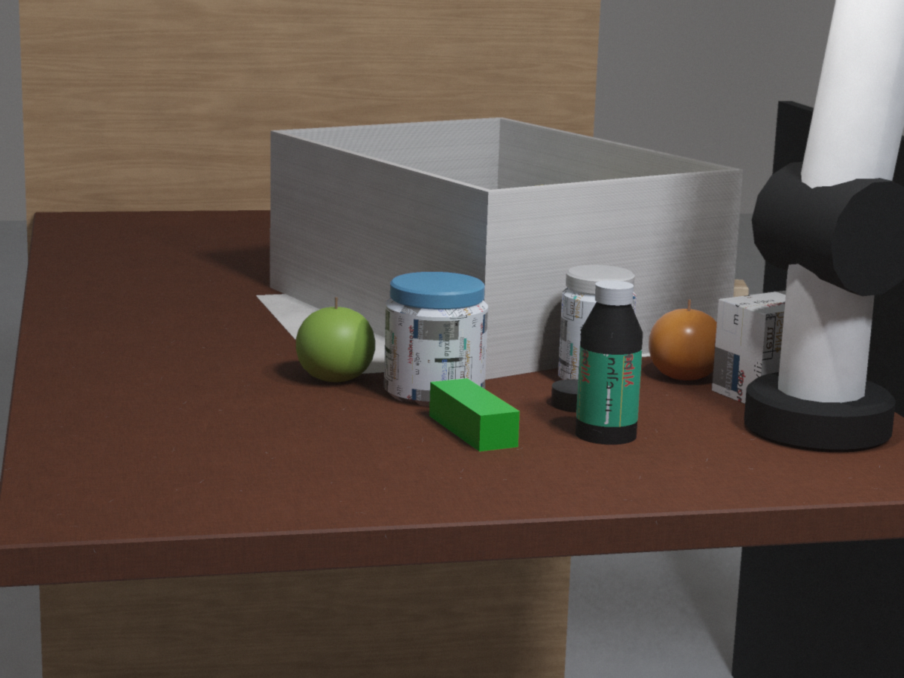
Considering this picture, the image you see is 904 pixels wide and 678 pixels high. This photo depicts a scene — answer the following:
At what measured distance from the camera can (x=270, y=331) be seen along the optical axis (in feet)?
5.363

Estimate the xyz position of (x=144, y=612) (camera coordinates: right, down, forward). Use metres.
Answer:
(-0.433, 0.385, 2.357)

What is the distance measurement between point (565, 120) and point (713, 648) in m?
0.934

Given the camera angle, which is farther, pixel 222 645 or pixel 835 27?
pixel 222 645

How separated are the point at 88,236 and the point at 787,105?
98.5 centimetres

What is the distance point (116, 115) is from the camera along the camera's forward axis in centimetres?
217.1

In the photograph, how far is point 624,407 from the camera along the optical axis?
132.6 centimetres

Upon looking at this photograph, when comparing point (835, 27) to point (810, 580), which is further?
point (810, 580)

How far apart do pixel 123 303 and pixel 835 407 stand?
2.499 feet

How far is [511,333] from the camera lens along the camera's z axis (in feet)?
4.927

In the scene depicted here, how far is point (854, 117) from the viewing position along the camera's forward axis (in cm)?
129.1

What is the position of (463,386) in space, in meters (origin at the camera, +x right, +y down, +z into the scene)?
(0.010, 0.039, 1.373)

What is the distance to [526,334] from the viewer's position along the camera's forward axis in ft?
4.959

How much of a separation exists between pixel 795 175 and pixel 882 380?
812 millimetres

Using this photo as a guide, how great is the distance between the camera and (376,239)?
1.617 meters

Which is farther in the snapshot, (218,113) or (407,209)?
(218,113)

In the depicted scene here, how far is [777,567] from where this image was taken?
7.958ft
